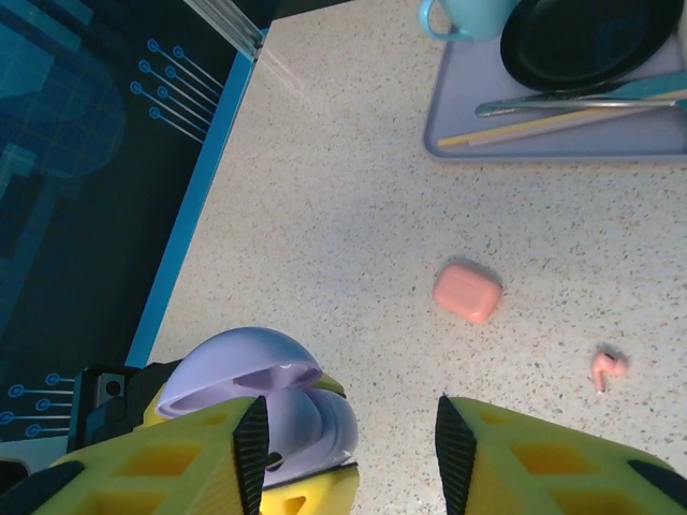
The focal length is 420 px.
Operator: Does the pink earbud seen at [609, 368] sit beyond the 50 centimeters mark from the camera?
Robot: No.
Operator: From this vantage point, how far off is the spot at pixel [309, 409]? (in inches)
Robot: 4.2
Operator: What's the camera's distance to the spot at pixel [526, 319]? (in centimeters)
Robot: 36.8
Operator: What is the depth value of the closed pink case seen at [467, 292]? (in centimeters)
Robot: 38.2
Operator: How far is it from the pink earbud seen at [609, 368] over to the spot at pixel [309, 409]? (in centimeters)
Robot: 30.2
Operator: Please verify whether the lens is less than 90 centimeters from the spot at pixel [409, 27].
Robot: Yes.
